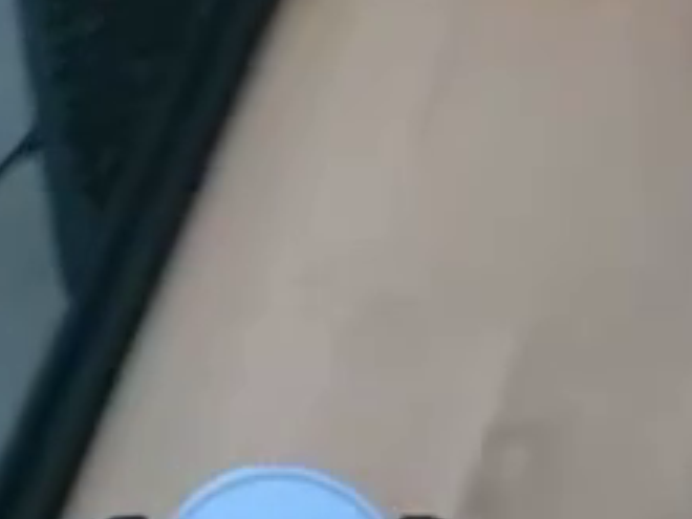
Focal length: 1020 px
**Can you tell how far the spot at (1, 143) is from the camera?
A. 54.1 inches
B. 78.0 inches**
A

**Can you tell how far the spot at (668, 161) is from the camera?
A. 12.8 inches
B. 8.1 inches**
A

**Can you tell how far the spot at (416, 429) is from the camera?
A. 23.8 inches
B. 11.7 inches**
B

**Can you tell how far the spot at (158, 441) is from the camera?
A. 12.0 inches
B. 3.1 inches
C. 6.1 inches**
A

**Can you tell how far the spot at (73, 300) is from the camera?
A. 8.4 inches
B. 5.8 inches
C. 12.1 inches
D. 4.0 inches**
C

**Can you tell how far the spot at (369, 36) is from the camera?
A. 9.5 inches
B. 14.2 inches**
B

